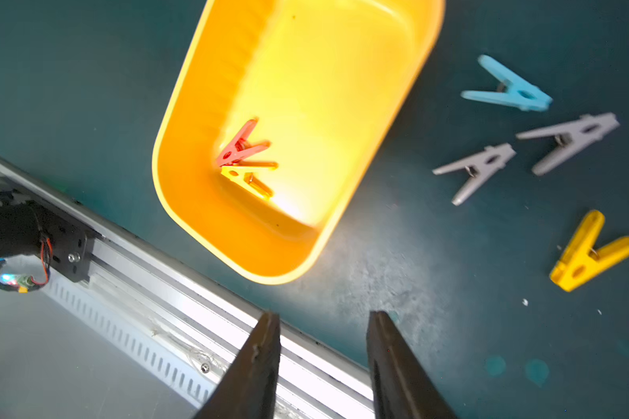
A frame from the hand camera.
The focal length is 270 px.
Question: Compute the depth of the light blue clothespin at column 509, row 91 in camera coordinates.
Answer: Approx. 209 millimeters.

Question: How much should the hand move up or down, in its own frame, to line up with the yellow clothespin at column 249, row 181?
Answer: Down by 34 millimeters.

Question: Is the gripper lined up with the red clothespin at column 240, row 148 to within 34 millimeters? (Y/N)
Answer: N.

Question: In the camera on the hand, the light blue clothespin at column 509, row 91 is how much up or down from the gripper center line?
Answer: Up by 54 millimeters.

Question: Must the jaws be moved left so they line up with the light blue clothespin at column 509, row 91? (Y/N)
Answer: N.

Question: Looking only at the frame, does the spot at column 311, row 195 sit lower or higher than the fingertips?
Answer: Higher.

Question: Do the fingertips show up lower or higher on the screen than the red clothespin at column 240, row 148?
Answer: Lower.

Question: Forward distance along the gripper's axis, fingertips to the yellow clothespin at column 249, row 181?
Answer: Approx. 182 millimeters.

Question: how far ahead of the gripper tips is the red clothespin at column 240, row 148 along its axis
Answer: Approx. 198 millimeters.

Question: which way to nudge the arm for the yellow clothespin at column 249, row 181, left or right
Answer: Left.

